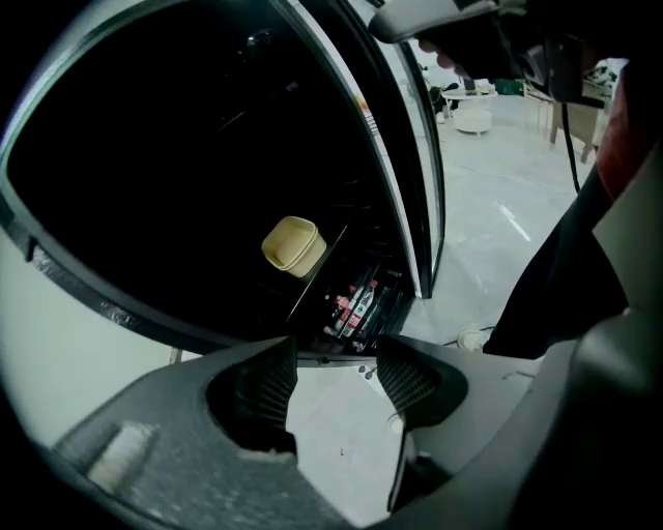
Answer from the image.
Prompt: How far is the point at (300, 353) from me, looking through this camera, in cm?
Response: It's 22.0 cm away.

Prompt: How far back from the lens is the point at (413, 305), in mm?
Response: The depth is 710 mm.

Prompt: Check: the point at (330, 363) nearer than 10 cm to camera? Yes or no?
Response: No

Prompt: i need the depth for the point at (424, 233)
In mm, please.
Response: Depth: 335 mm.

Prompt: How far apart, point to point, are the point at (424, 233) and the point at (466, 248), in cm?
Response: It comes to 61.9 cm.

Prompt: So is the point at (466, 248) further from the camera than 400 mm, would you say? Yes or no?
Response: Yes

